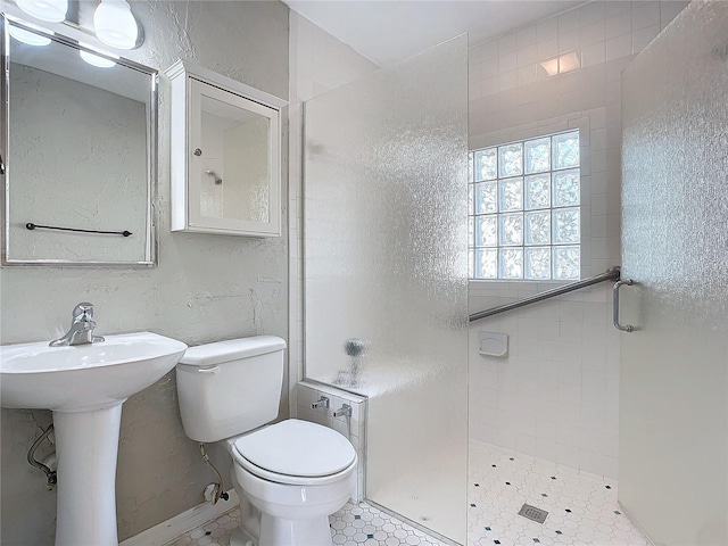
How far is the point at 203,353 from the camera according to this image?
1.50 m

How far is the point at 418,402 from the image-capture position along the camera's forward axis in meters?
1.59

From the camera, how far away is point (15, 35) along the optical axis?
1225 millimetres

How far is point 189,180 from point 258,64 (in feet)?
2.47

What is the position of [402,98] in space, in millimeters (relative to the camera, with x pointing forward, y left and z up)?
(1604, -152, 696)

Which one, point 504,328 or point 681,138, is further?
point 504,328

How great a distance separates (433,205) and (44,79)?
4.43 ft

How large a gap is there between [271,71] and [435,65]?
0.87 metres

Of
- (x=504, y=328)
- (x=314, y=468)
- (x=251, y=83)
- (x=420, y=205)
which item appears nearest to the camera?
(x=314, y=468)

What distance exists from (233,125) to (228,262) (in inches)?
22.8

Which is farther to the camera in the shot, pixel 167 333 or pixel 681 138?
pixel 167 333

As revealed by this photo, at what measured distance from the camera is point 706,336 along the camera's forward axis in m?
1.22

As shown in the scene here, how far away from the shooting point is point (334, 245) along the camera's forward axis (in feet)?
6.27

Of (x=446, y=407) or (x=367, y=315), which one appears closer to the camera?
(x=446, y=407)

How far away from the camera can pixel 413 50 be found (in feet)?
7.89

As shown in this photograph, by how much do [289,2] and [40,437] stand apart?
2076mm

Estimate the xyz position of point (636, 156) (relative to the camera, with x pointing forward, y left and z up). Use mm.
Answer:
(1606, -1088, 465)

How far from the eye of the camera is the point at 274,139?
1816mm

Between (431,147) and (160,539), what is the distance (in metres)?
1.80

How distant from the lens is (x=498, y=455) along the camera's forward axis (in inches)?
89.2

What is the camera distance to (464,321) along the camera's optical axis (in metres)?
1.44

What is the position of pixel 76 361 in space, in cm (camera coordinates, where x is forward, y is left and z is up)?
(118, 85, -26)

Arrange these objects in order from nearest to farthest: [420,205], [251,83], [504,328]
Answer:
[420,205] < [251,83] < [504,328]
